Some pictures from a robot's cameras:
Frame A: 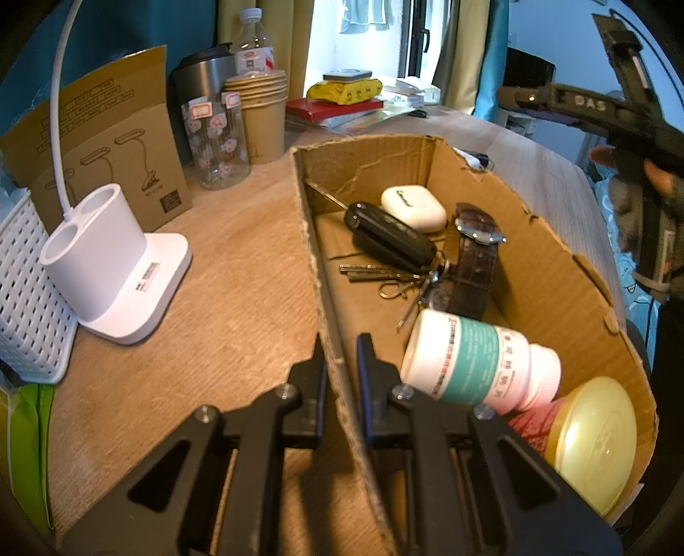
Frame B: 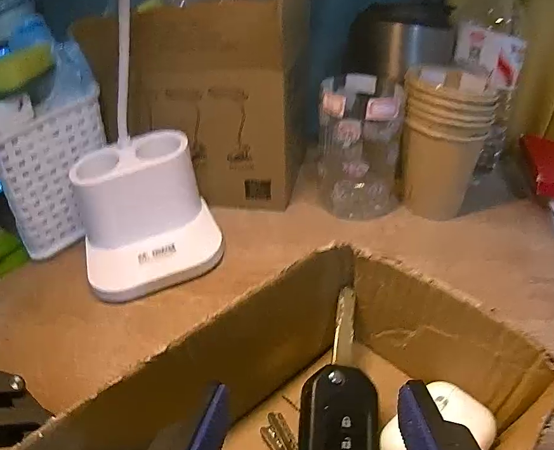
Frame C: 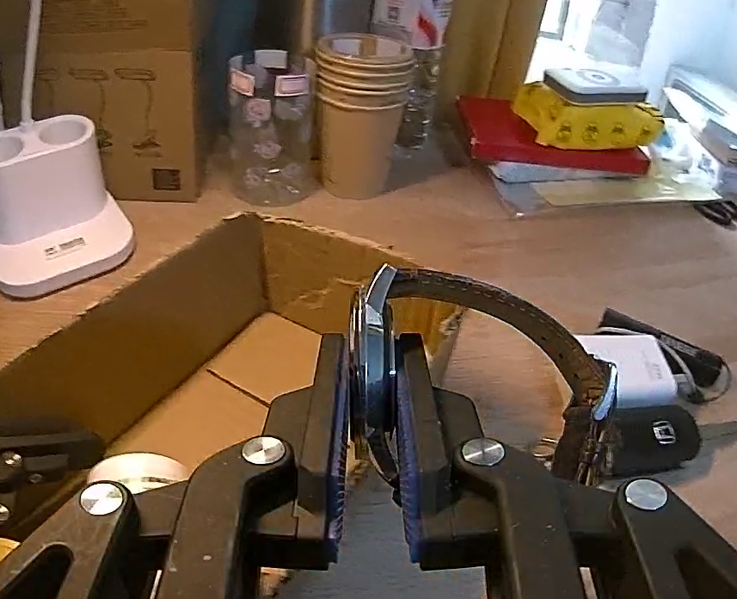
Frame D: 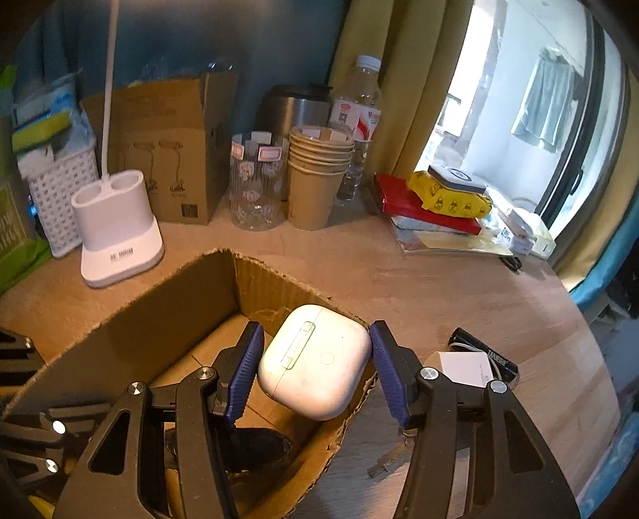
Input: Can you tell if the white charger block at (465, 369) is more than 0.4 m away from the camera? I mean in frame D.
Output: no
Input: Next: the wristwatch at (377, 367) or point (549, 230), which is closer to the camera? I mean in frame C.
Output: It looks like the wristwatch at (377, 367) is nearer.
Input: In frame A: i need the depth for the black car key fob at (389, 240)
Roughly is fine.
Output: Roughly 0.16 m.
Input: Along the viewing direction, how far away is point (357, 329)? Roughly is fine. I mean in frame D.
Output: Approximately 0.11 m.
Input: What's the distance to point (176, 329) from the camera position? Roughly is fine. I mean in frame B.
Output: Maybe 0.23 m.
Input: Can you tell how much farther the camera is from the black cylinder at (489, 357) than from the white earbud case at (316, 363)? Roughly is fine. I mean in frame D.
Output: Close to 0.08 m.
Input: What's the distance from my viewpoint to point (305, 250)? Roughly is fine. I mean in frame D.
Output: Looks like 0.27 m.
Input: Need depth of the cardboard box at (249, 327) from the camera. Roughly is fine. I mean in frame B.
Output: It's about 0.16 m away.
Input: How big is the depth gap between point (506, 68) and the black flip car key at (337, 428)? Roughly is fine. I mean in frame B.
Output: About 0.13 m further away.
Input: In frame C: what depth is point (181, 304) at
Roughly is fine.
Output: I'd say 0.24 m.
